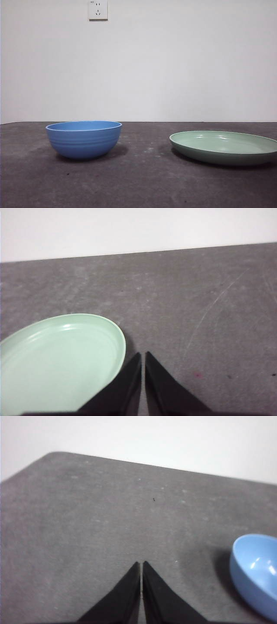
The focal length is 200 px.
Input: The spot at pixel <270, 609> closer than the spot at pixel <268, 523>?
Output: Yep
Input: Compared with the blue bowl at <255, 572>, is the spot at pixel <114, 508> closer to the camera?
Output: Nope
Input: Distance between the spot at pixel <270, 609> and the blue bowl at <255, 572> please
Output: 8.7 cm
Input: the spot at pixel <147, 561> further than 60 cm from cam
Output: Nope
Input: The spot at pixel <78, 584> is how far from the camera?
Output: 24.3 cm
